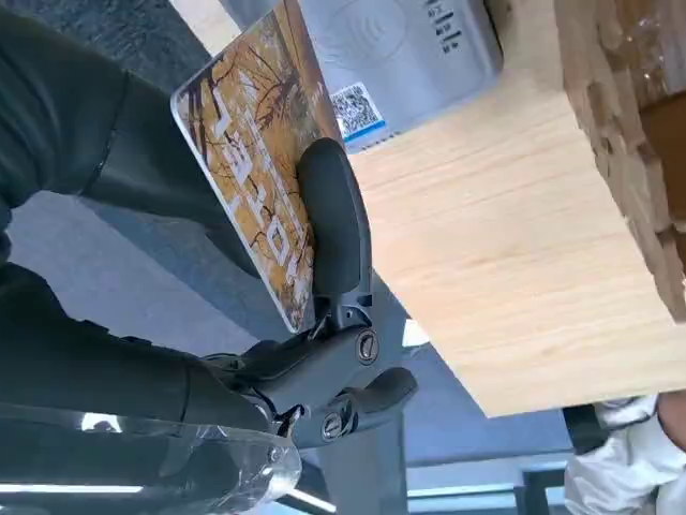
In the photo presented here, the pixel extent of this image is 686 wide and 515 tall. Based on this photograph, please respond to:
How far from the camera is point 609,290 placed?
0.358 meters

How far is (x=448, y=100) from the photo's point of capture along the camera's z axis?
7.93 inches

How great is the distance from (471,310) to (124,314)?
1.856 meters

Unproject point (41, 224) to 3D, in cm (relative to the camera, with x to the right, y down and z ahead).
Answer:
(-98.9, -10.7, 148.9)

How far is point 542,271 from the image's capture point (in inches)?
13.46

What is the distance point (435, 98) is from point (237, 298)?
1685 millimetres

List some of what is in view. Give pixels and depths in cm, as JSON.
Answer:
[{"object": "pale wood-grain desk", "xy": [502, 278], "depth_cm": 34.9}, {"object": "reader", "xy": [393, 60], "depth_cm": 18.9}]

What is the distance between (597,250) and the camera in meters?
0.322

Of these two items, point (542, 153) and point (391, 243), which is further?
point (391, 243)

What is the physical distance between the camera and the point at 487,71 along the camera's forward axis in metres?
0.191

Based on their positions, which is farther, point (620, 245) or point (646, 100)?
point (620, 245)

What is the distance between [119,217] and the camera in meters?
1.452

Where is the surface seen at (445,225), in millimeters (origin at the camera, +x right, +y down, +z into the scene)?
(67, -21, 307)

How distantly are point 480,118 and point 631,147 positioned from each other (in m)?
0.128

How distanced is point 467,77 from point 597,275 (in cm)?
22.0

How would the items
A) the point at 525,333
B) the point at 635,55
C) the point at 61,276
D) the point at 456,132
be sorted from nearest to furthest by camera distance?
the point at 635,55, the point at 456,132, the point at 525,333, the point at 61,276

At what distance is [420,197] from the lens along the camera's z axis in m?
0.289

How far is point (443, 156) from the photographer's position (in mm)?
264
